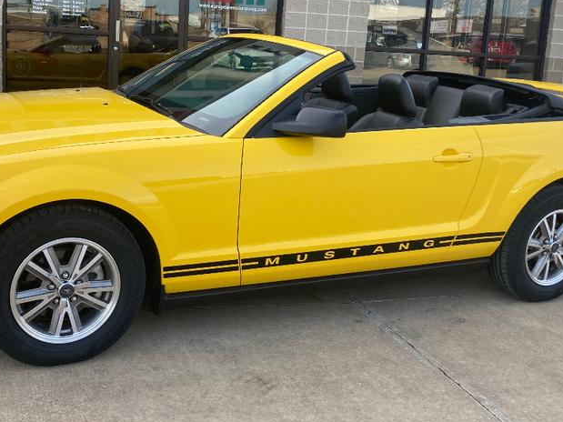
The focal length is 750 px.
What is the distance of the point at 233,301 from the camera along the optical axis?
13.3ft

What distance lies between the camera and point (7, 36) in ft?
34.0

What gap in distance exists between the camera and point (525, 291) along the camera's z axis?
4.76 metres

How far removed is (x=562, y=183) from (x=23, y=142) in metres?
3.24

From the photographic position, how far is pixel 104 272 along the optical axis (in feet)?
11.4

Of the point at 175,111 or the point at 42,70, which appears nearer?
the point at 175,111

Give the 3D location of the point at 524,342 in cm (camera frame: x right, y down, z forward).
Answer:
(132, 71, 421)

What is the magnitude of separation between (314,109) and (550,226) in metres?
1.91

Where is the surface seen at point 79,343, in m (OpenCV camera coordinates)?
(-0.94, 0.62, 3.46)

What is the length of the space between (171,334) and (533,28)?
39.4 ft

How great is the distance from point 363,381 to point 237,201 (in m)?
1.04

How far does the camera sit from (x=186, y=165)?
350 cm

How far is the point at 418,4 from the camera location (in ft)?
42.6

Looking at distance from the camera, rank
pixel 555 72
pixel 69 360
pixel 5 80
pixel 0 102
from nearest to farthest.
pixel 69 360 < pixel 0 102 < pixel 5 80 < pixel 555 72

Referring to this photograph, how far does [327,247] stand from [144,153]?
1.11 meters

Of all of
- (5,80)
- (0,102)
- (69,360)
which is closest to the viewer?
(69,360)

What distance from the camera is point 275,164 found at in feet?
12.1

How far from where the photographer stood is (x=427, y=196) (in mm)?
4201

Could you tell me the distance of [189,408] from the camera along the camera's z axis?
126 inches

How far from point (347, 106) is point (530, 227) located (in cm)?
133

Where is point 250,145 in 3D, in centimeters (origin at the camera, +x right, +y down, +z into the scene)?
(-15, -32, 365)

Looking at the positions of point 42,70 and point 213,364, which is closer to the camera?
point 213,364

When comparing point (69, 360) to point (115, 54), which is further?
point (115, 54)
